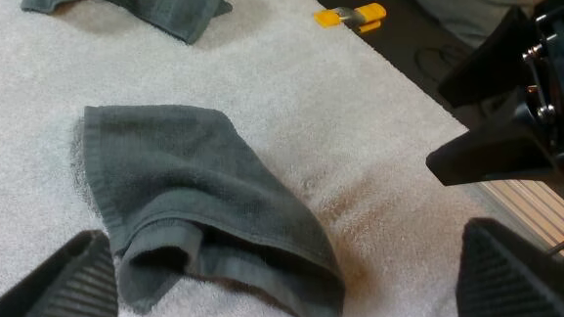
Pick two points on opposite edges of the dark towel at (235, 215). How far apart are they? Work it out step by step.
Real size ≈ 19.0 cm
Edges: (97, 203), (318, 223)
Size in the image = √((318 − 97)² + (223 − 203)²) = 222 px
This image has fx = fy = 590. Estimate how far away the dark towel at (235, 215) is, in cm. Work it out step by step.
Depth = focal length × real size ÷ size in the image = 590 × 19.0 ÷ 222 = 50.5 cm
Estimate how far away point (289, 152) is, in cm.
62.6
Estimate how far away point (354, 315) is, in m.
0.521
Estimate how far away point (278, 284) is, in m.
0.497
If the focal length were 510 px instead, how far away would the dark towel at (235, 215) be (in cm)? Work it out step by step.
Depth = focal length × real size ÷ size in the image = 510 × 19.0 ÷ 222 = 43.6 cm
